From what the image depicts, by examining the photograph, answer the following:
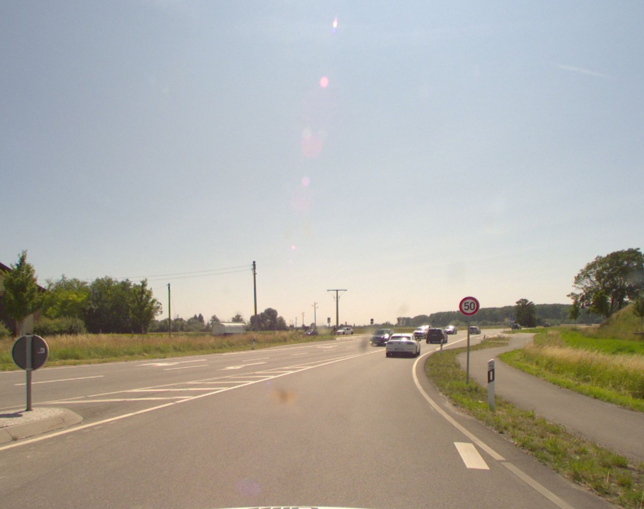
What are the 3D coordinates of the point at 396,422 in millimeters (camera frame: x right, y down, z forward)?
(1286, 2894, 7651)

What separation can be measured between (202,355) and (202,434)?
21.0 meters

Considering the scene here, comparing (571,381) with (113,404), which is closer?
(113,404)

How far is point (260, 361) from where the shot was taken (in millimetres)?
21971

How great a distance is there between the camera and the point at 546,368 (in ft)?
72.7

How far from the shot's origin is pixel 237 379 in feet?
44.9

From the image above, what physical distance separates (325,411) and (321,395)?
228 cm

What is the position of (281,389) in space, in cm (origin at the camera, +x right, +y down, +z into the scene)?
(-111, 356, 1162)

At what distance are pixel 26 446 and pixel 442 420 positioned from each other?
6733mm

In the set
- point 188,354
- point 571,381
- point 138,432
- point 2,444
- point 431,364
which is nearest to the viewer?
point 2,444

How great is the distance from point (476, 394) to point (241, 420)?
23.7 ft

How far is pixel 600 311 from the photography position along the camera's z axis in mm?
70415

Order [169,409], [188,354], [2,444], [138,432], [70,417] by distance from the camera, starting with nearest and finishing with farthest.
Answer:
[2,444] → [138,432] → [70,417] → [169,409] → [188,354]

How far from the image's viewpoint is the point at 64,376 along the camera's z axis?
13.5 meters

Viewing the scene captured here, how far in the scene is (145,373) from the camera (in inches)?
593

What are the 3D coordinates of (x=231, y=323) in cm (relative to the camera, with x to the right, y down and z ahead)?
(-1373, 1010, 6549)

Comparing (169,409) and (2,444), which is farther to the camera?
(169,409)

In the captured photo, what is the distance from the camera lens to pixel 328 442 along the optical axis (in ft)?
20.1

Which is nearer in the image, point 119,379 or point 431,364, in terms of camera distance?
point 119,379

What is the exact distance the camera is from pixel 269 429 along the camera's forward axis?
6.77 metres

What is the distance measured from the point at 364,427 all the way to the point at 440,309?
7591 mm

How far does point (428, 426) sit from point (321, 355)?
67.5 ft

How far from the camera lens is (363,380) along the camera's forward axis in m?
14.4
